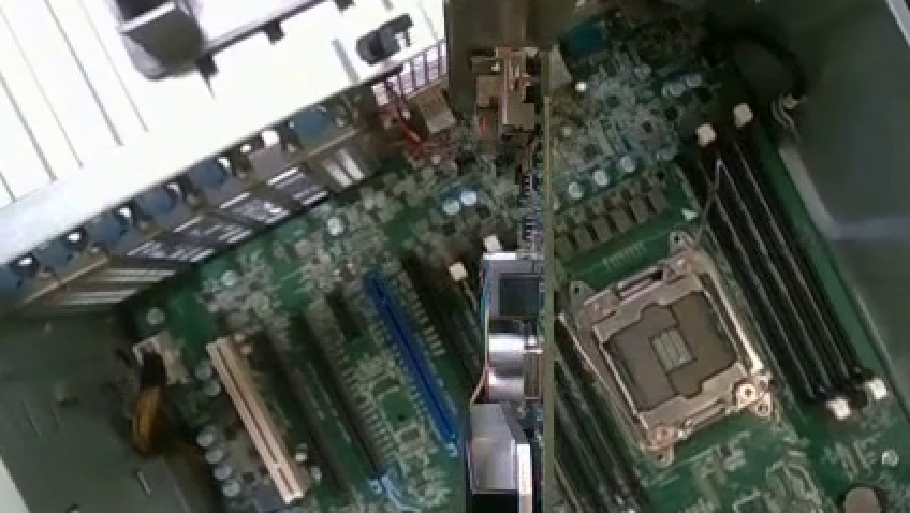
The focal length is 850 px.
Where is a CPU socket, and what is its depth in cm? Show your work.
Position in the image: (666, 344)
Opposite edges: (635, 278), (703, 426)
Span in the image = √((703 - 635)² + (426 - 278)²) = 163 px
Real span ≈ 8.0 cm
Distance from the camera = focal length · real span / span in the image = 850 · 8.0 / 163 = 41.7 cm
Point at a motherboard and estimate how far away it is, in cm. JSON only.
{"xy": [737, 451], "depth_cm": 41.8}
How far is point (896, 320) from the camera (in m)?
0.390
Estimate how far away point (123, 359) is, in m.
0.406
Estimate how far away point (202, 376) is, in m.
0.408
